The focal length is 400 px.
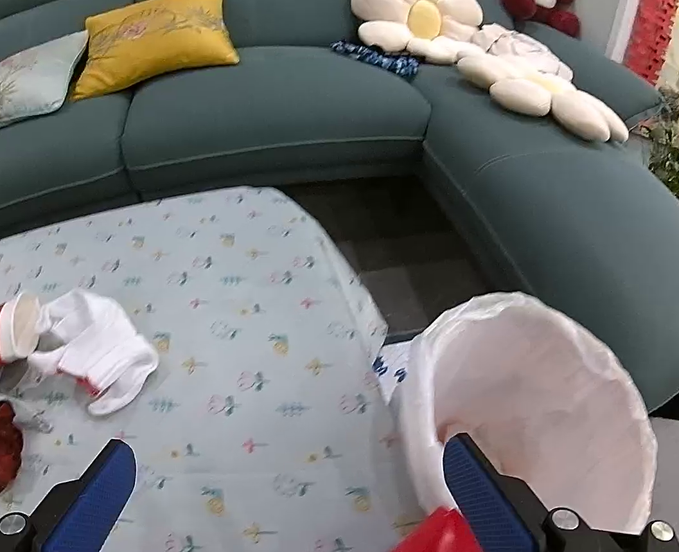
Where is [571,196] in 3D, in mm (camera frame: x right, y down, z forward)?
(423, -154, 622)

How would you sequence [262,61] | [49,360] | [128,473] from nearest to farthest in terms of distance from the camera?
[128,473] → [49,360] → [262,61]

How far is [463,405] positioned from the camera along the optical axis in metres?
0.44

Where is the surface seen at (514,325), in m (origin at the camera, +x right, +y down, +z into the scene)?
(0.166, 0.042, 0.346)

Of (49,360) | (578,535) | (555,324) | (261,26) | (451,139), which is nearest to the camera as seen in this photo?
(578,535)

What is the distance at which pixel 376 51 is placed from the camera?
1097 mm

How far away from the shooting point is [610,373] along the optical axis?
12.23 inches

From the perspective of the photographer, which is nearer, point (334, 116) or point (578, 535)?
point (578, 535)

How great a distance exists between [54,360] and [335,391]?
8.60 inches

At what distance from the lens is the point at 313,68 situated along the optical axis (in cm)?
87.3

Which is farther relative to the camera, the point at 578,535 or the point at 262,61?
the point at 262,61

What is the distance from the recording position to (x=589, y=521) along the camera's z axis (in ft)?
0.87

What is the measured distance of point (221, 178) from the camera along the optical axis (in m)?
0.81

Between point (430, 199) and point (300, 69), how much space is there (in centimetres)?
58.5

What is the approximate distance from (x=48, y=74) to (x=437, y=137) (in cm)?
95.1

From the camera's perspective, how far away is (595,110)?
767 mm

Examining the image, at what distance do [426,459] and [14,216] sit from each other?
89.7cm

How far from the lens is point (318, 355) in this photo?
306 mm

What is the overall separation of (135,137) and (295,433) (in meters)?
0.70

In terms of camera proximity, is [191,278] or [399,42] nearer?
[191,278]

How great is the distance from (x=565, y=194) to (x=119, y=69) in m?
0.99

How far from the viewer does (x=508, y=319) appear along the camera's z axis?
33.8cm

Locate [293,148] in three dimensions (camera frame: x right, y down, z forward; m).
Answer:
(-0.091, -0.275, 0.813)
